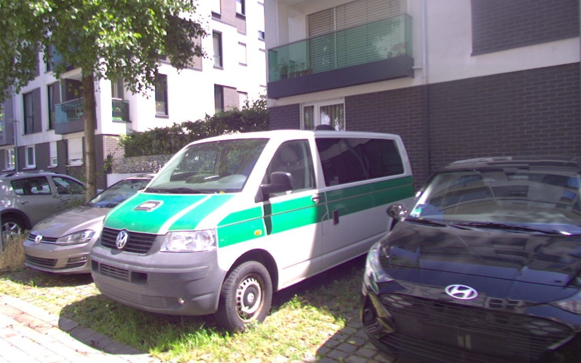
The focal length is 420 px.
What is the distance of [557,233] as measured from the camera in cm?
305

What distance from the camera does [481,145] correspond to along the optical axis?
924 cm

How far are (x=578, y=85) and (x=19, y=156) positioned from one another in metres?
24.9

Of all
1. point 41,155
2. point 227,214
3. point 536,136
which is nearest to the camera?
point 227,214

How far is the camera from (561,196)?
421 cm

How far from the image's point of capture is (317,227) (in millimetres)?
4708

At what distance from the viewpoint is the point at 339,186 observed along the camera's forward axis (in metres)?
5.15

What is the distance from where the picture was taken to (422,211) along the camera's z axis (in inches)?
150

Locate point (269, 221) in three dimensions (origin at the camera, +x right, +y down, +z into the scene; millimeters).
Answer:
(-211, 374, 4090)

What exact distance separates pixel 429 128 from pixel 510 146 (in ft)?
5.17

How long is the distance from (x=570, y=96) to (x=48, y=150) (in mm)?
21121

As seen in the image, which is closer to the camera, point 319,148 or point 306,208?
point 306,208

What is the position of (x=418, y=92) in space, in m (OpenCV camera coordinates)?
(2.85, -1.95, 9.93)

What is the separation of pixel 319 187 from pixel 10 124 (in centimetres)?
2404

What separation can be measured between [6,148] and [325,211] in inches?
996

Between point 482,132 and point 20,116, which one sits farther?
point 20,116

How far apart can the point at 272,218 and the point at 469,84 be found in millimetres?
7190

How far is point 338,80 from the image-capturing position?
10.4 metres

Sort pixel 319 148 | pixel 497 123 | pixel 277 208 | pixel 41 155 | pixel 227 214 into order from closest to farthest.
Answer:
1. pixel 227 214
2. pixel 277 208
3. pixel 319 148
4. pixel 497 123
5. pixel 41 155

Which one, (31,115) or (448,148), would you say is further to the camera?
(31,115)

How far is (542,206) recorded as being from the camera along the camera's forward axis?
14.2 ft

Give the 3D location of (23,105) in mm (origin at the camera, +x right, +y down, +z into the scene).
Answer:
(-14895, -4123, 21974)

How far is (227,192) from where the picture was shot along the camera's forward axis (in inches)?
157
